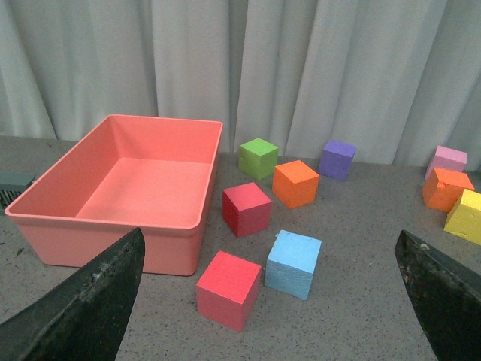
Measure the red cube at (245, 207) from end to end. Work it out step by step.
Physical span ~ 8.1 cm
Edge pixels: (240, 185), (252, 232)
Span in the image = sqrt((252 - 240)**2 + (232 - 185)**2) = 49 px
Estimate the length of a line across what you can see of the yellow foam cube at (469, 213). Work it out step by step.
Physical span ~ 8.0 cm
Edge pixels: (461, 236), (477, 193)
Span in the image = sqrt((477 - 461)**2 + (236 - 193)**2) = 46 px
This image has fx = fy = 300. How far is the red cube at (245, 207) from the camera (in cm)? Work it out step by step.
Depth = focal length * physical span / span in the image = 300 * 8.1 / 49 = 49.6 cm
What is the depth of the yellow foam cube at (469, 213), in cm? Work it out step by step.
Depth = focal length * physical span / span in the image = 300 * 8.0 / 46 = 52.2 cm
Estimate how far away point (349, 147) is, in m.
0.65
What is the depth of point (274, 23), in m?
0.58
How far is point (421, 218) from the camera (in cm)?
56.2
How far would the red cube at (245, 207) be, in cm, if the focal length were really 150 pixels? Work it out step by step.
Depth = focal length * physical span / span in the image = 150 * 8.1 / 49 = 24.8 cm
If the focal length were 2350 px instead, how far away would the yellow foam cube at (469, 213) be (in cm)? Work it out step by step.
Depth = focal length * physical span / span in the image = 2350 * 8.0 / 46 = 408.7 cm
